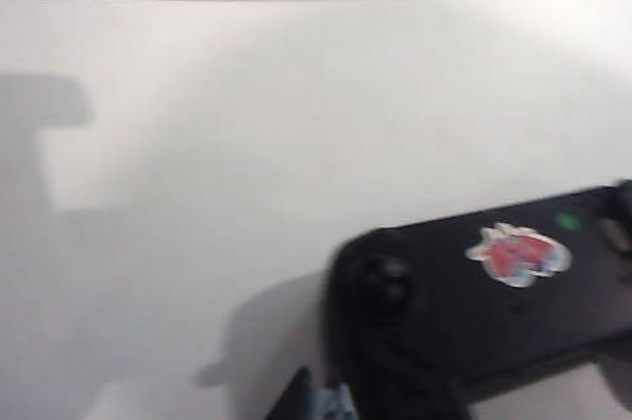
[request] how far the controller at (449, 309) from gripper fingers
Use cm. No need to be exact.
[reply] 18 centimeters
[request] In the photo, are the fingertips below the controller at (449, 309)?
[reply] yes
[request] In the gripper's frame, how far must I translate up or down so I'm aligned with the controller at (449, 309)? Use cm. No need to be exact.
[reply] down 11 centimeters
